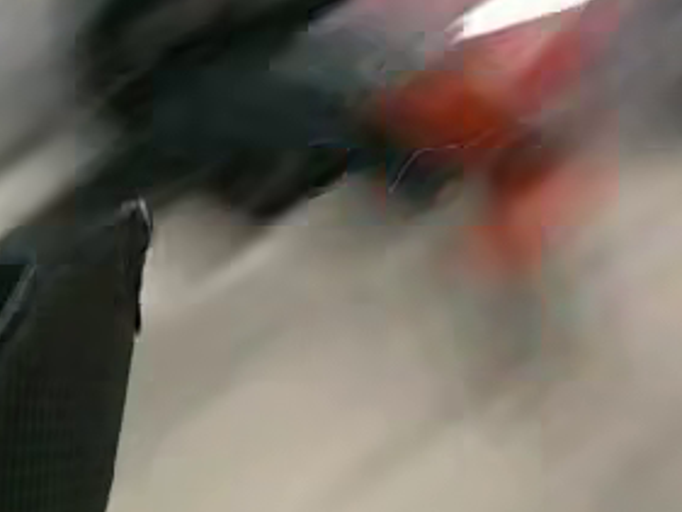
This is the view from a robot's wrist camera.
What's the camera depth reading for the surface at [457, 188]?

12.5 cm

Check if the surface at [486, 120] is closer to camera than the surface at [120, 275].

no

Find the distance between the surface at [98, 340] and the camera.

8.9 cm

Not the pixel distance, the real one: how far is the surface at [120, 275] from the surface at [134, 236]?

0.6 cm

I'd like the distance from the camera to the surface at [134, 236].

10.0 cm

